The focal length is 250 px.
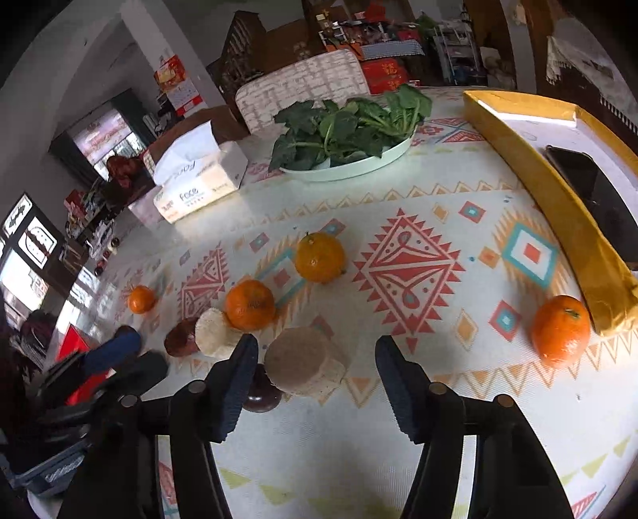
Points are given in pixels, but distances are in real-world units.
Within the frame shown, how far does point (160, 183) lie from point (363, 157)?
1.000 ft

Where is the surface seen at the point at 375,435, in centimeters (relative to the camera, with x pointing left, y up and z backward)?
(-2.9, -7.7, -9.7)

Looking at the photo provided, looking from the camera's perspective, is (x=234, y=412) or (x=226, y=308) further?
(x=226, y=308)

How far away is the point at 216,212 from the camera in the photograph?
29.2 cm

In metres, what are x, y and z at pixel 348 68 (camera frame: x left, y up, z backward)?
(-0.096, 0.602, -0.516)

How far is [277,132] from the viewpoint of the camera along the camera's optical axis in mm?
419

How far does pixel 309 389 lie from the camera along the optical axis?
100 mm

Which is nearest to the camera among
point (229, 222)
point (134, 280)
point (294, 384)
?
point (294, 384)

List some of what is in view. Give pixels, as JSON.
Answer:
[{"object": "phone", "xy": [598, 192]}]

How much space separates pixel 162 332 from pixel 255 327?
12.6 cm

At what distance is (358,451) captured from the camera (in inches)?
3.73

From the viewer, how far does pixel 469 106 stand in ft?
0.650

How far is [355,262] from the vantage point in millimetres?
163

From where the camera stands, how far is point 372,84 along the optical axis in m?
1.440

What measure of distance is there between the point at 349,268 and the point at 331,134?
0.129 m

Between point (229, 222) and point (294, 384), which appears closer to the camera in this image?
point (294, 384)

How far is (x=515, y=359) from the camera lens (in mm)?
88

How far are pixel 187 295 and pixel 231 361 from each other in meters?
0.152
